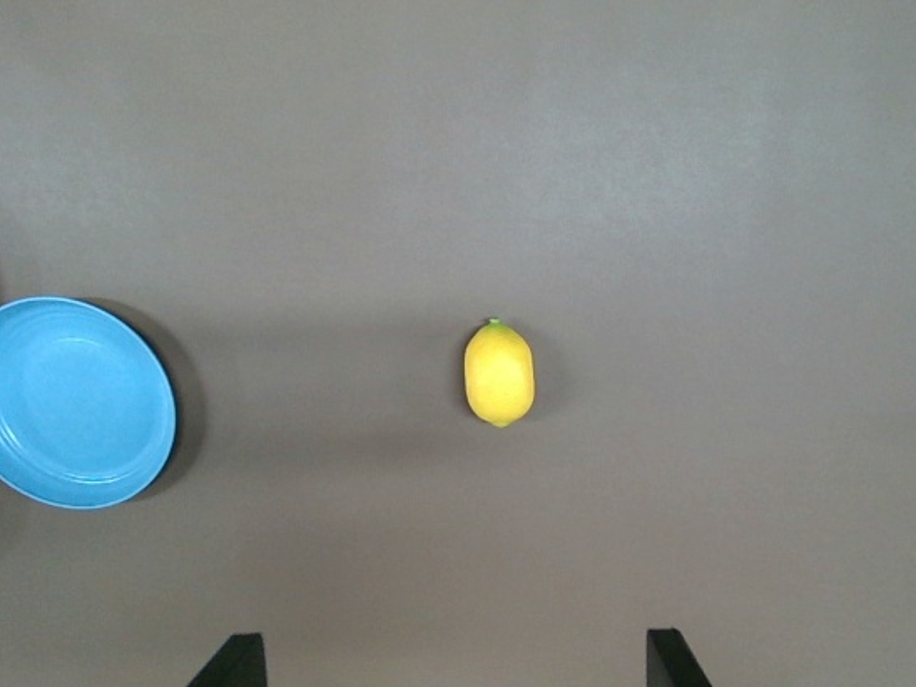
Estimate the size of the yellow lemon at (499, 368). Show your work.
Actual size: about 8.9 cm
Opposite edges: (499, 321), (499, 425)
Size in pixels = 425 - 321 = 104 px
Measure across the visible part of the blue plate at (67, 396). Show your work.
Actual size: about 19.5 cm
Opposite edges: (68, 300), (68, 507)
Size in pixels = 507 - 300 = 207 px
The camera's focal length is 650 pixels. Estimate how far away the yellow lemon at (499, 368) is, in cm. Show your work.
Distance from the camera = focal length * actual size / size in pixels = 650 * 8.9 / 104 = 55.6 cm
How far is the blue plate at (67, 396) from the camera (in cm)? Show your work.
Distance from the camera = focal length * actual size / size in pixels = 650 * 19.5 / 207 = 61.2 cm
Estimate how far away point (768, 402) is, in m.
0.594
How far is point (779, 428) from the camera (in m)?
0.600
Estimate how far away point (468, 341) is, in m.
0.585
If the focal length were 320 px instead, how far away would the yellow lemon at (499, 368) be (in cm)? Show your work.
Distance from the camera = focal length * actual size / size in pixels = 320 * 8.9 / 104 = 27.4 cm
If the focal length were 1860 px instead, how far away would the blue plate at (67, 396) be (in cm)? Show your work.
Distance from the camera = focal length * actual size / size in pixels = 1860 * 19.5 / 207 = 175.2 cm
